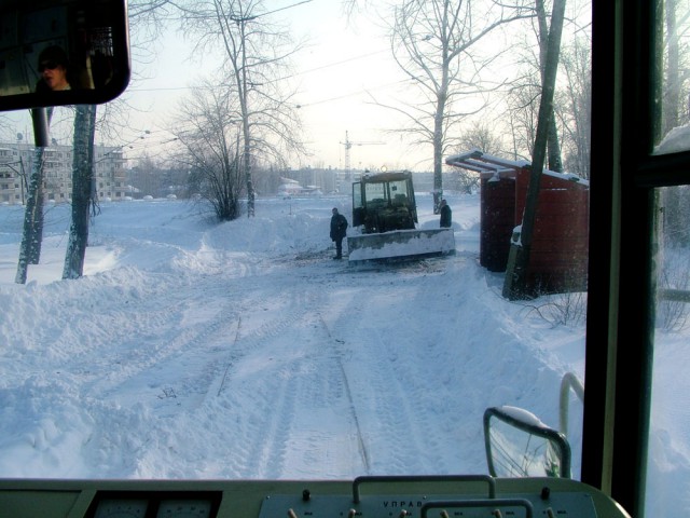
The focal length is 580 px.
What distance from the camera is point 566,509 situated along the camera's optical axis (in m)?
1.73

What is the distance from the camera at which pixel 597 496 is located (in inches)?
70.2

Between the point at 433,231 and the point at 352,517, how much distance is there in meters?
16.5

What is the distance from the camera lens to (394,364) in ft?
25.2

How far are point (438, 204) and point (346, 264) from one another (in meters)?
12.1

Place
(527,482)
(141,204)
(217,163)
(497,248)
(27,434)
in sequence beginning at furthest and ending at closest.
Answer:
(141,204), (217,163), (497,248), (27,434), (527,482)

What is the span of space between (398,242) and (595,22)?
15.4m

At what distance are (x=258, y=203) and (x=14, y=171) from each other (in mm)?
21858

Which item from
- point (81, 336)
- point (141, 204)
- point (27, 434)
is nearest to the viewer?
point (27, 434)

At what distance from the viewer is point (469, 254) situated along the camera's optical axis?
1878 centimetres

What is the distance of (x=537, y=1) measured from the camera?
33.9ft

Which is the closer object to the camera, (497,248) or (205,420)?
(205,420)

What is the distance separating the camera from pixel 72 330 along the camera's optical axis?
1006 cm

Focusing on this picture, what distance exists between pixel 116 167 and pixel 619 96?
1868cm

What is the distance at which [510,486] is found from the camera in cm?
181

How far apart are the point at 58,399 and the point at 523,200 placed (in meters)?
9.13

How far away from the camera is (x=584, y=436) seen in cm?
215

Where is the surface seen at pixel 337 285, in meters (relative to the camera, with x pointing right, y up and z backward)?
(-0.18, -0.67, -14.64)

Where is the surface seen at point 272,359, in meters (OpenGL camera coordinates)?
(-1.01, -1.39, -8.02)

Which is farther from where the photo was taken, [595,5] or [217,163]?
[217,163]

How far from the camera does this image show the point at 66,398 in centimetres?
586

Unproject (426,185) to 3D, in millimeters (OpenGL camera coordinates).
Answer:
(4274, 3877, -30453)

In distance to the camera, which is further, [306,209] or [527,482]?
[306,209]
